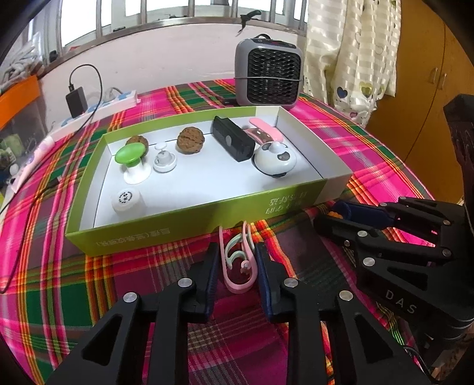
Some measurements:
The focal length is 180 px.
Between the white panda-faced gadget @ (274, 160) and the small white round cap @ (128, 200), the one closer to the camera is the small white round cap.
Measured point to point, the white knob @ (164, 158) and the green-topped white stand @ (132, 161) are 3.3 cm apart.
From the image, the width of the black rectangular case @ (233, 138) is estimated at 2.9 cm.
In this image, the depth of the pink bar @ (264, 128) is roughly 19.9 cm.
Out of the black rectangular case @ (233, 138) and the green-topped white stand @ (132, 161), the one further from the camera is the black rectangular case.
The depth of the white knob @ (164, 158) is 16.3 cm.
